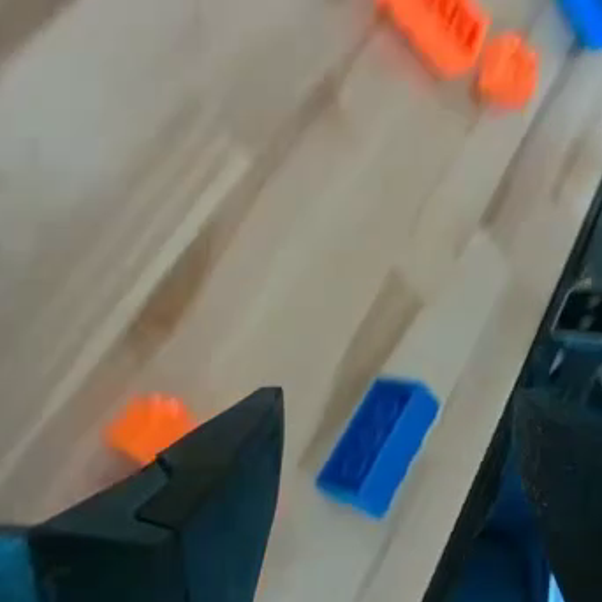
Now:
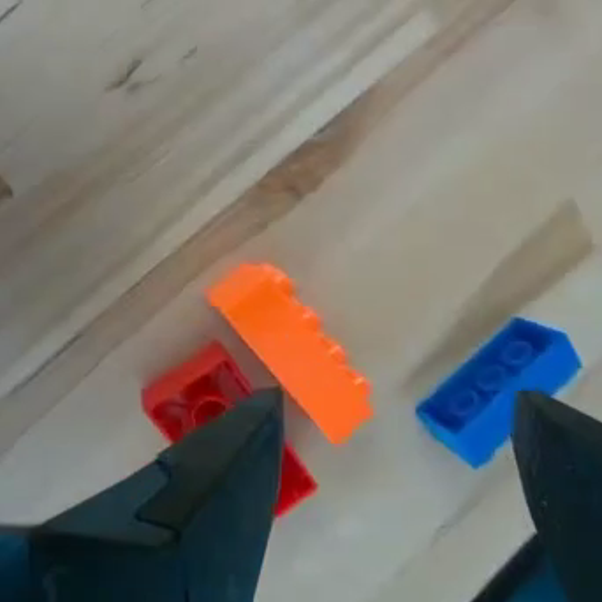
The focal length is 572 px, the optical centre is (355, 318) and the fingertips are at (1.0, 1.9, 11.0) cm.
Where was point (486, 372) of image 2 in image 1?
[366, 433]
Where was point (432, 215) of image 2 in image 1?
[286, 313]
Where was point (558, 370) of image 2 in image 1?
[423, 415]
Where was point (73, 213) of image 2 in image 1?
out of view
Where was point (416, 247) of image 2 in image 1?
[280, 343]
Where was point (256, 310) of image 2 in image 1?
[154, 437]
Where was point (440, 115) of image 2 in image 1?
[272, 230]
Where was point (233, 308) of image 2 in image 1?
[132, 443]
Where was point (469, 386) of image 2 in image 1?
[355, 449]
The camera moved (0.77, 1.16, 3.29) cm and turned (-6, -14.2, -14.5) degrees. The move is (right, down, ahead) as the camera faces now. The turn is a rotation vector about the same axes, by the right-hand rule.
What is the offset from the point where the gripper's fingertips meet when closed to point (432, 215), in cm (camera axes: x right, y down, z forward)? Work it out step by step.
Same point in image 1: (286, 313)
Lens distortion: small
Without the rotation = (286, 313) rotated by (6, 14.2, 14.5) degrees = (438, 254)
Parallax in y = 254 - 215 = 39 px
Pixels from centre = 254 - 318 = -64 px
Depth = (focal length × move down - pixels from centre × move ahead) / parallax = (572 × 1.16 - (-64) × 3.29) / 39 = (663.52 - (-210.56)) / 39 = 874.08 / 39 = 22.4 cm
Right of the camera = (x - centre x) × depth / focal length = (432 - 355) × 22.4 / 572 = 3.0 cm
Down from the camera = (y - centre y) × depth / focal length = (215 - 318) × 22.4 / 572 = -4.0 cm
From the fingertips = (right, down, depth) - fingertips = (3.0, -4.0, 22.4) - (1.0, 1.9, 11.0) = (2.0, -5.9, 11.4) cm
Between the fingers? no
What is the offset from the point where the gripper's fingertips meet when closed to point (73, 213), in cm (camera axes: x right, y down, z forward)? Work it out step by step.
Same point in image 1: out of view, so can't triangulate
Depth by eye ≈ 18.0 cm
Right of the camera = (x - centre x) × depth / focal length = (73 - 355) × 18.0 / 572 = -8.9 cm
Down from the camera = (y - centre y) × depth / focal length = (213 - 318) × 18.0 / 572 = -3.3 cm
From the fingertips = (right, down, depth) - fingertips = (-8.9, -3.3, 18.0) - (1.0, 1.9, 11.0) = (-9.9, -5.2, 7.0) cm
Between the fingers? no
